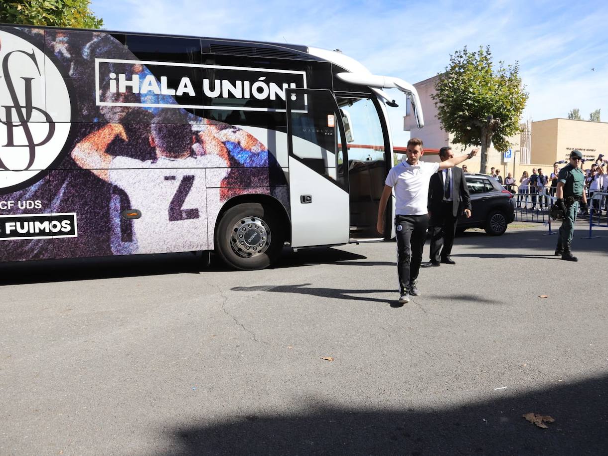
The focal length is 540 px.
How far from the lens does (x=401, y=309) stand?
590cm

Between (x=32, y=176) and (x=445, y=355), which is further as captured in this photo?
(x=32, y=176)

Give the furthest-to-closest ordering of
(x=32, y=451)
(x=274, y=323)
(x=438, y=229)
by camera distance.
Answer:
1. (x=438, y=229)
2. (x=274, y=323)
3. (x=32, y=451)

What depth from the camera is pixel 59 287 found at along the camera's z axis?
24.2 ft

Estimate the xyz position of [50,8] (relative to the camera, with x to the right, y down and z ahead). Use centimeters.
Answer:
(-531, -460, 1129)

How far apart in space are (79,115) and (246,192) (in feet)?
8.27

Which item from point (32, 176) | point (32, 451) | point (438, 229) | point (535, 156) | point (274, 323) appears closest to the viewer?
point (32, 451)

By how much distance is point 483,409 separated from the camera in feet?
11.2

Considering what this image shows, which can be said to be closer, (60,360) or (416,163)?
(60,360)

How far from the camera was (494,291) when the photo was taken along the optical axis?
22.2 feet

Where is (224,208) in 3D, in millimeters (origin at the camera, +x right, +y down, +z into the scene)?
(-1206, -295, 8199)

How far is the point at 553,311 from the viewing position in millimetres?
5799

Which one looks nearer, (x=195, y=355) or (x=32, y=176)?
(x=195, y=355)

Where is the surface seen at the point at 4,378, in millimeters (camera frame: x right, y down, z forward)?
(-2214, 1114, 3992)

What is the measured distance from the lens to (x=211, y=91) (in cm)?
785

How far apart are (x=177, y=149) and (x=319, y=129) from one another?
2202 millimetres

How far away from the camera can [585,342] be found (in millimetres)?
4743

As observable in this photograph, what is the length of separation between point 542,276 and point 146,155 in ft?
19.4

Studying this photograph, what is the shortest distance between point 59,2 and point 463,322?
10764mm

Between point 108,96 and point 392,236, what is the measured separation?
4.64m

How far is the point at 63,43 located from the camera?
7.25 metres

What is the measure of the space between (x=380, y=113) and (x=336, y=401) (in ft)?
20.7

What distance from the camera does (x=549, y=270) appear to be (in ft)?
27.0
